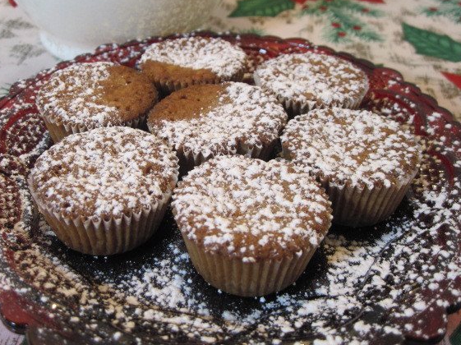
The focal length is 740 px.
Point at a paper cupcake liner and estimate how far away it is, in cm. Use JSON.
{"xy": [104, 230], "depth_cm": 23.4}
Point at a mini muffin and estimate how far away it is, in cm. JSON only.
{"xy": [251, 222], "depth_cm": 22.7}
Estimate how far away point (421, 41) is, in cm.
34.9
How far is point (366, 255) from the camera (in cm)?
24.2
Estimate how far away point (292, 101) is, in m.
0.278
